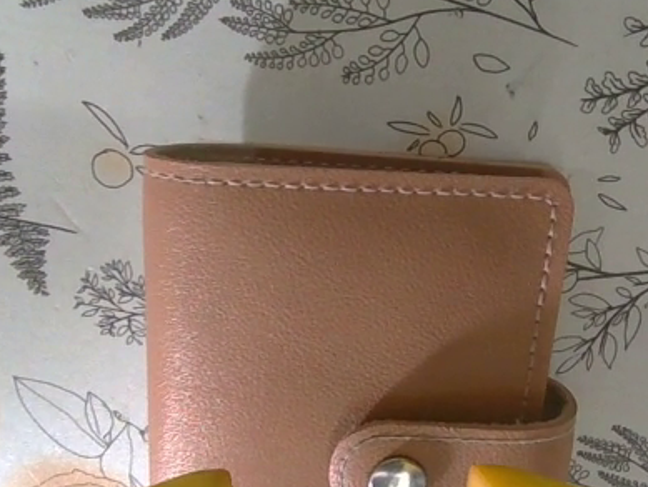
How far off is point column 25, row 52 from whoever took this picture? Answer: 0.128 m
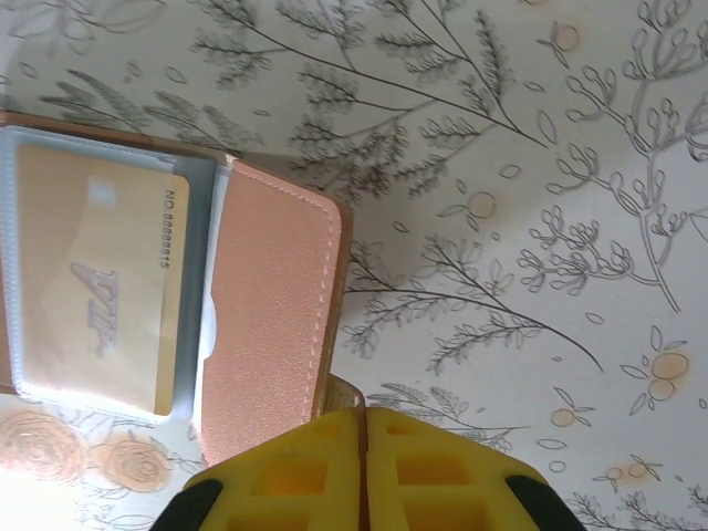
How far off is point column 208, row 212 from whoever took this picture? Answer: 0.140 m
